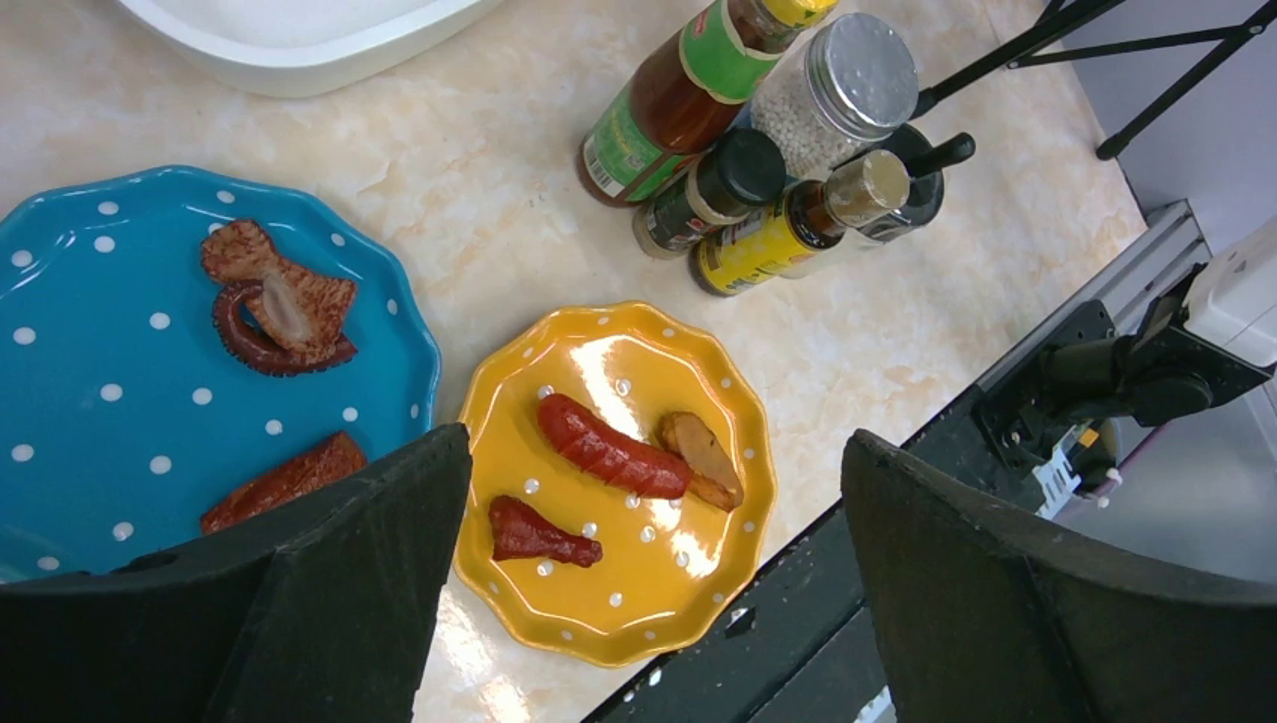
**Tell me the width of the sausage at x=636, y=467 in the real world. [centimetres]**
2.6 cm

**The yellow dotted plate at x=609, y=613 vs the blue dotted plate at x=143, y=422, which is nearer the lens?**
the blue dotted plate

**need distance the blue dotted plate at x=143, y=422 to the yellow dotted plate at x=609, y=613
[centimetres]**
24.1 cm

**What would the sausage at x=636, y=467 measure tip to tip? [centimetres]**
9.1 cm

